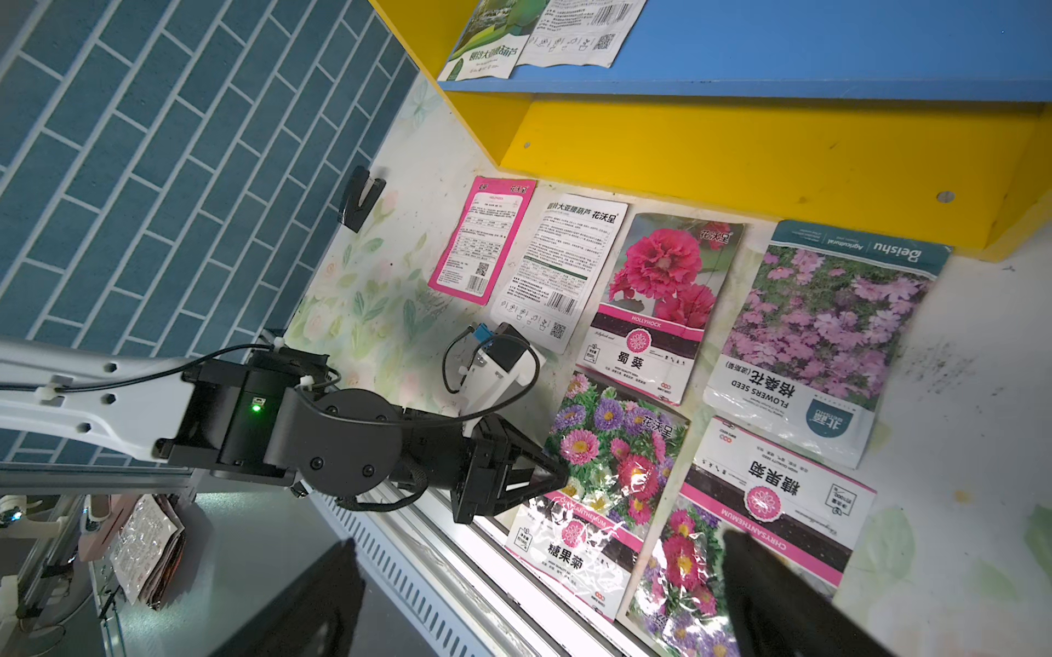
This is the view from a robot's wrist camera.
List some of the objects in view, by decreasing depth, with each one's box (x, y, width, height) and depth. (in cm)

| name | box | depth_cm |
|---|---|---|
| pink seed packet | [428, 176, 108, 130] | 50.5 |
| flower seed packet | [578, 214, 165, 191] | 36.5 |
| flower seed packet | [506, 372, 183, 247] | 34.6 |
| flower seed packet | [704, 221, 248, 247] | 29.8 |
| flower seed packet | [625, 417, 251, 240] | 27.1 |

